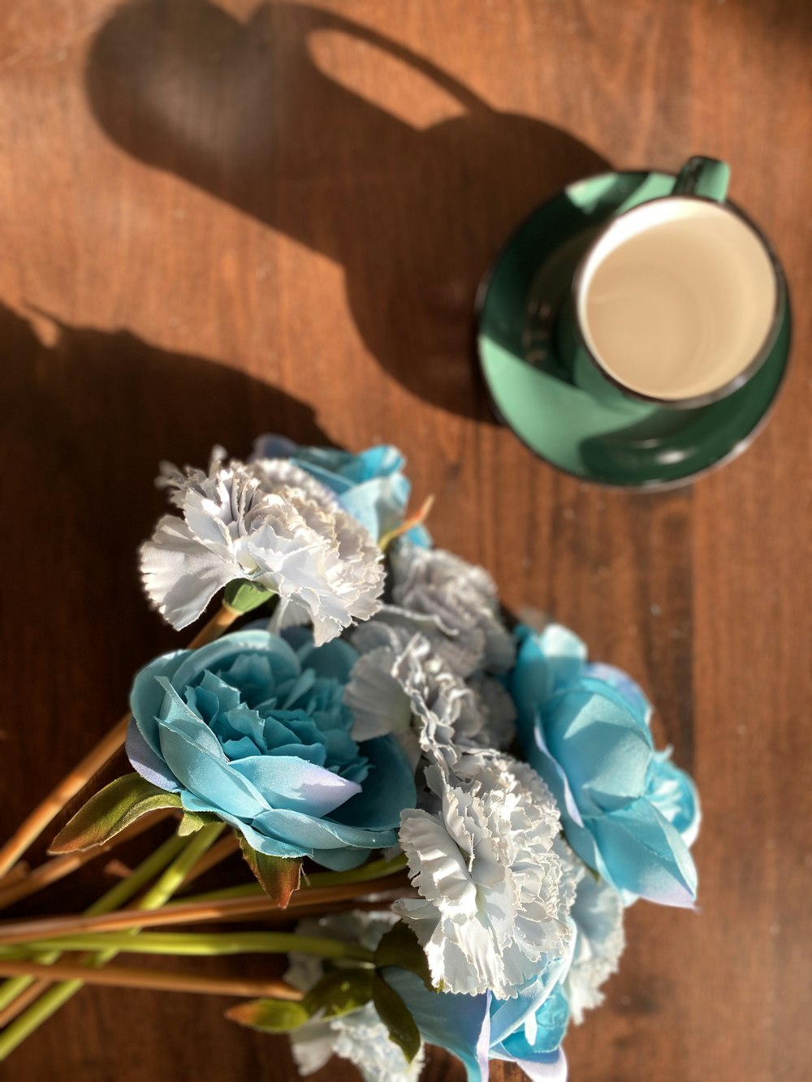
> How big is the white carnation at (x=260, y=545) along its longest side (inches)? Digits only.
2.9
> Compute the real length of the blue rose at (x=269, y=746). Report lengths in inches. Digits only.
3.9
> Does the green saucer have a width larger than 3.3 in? Answer yes or no.
yes
> closest to cam between the white carnation at (x=260, y=545) and the green saucer?
white carnation
